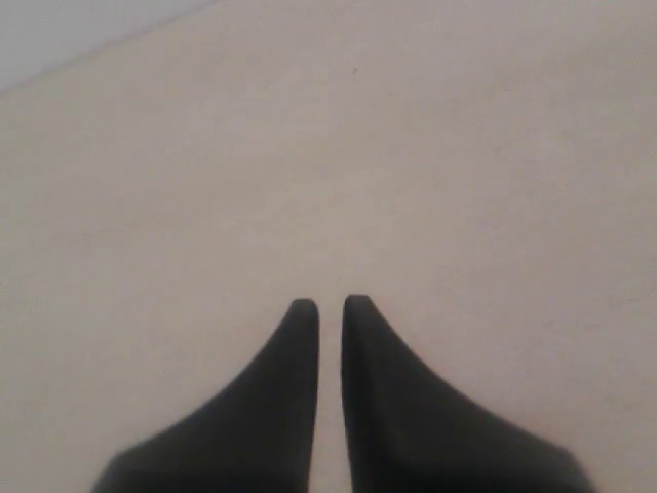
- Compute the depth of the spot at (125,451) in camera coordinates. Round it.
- The spot at (125,451) sits about 10 in away.
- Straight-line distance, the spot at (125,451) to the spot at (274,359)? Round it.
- About 9 in, straight-line.
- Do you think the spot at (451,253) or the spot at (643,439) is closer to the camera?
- The spot at (643,439) is closer.
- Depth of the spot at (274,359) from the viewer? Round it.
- It's 3 in away.
